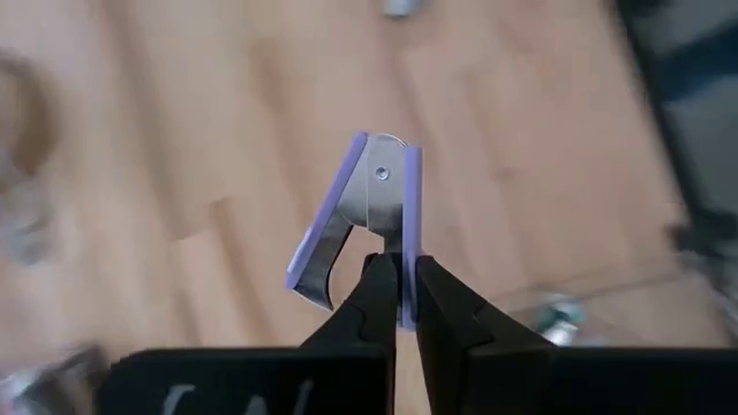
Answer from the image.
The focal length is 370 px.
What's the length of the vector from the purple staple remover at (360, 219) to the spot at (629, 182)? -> ~0.329 meters
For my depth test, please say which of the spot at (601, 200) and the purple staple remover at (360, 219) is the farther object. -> The more distant is the spot at (601, 200).
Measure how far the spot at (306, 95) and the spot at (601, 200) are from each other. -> That's roughly 0.297 meters.
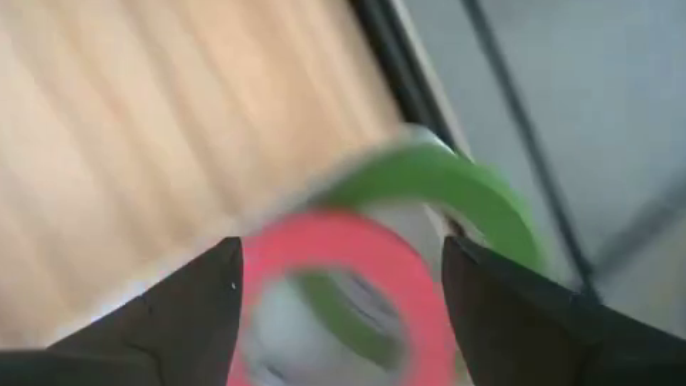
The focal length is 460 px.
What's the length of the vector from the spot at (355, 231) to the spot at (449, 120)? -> ~0.144 meters
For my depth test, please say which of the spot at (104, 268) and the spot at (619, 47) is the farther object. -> The more distant is the spot at (619, 47).
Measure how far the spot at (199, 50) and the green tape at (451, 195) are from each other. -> That's roughly 0.158 meters.
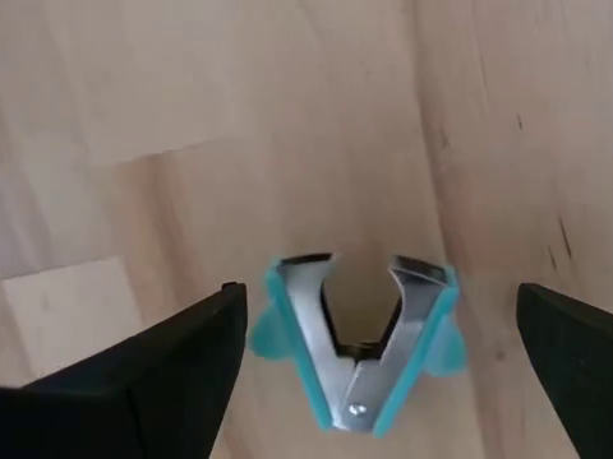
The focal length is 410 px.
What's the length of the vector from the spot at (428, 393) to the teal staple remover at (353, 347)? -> ~0.031 meters
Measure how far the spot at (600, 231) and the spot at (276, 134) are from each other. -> That's roughly 0.090 meters.
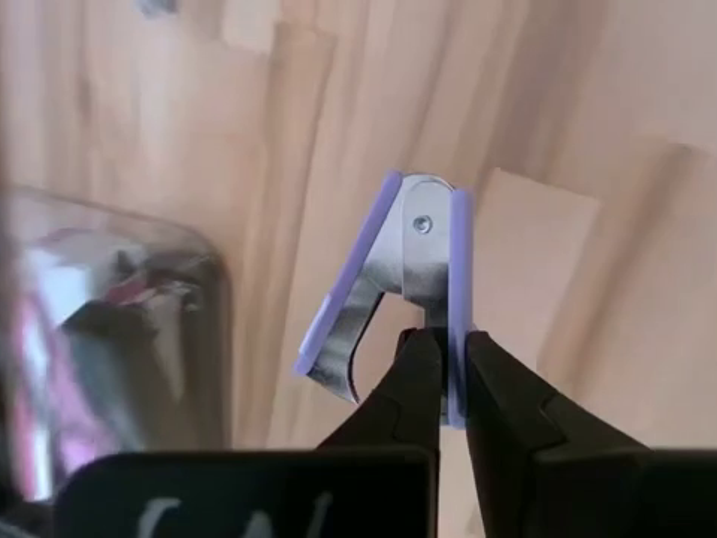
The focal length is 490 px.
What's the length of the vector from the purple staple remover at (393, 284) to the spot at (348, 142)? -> ~0.097 meters
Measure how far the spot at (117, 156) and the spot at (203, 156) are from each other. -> That's roughly 0.048 meters.
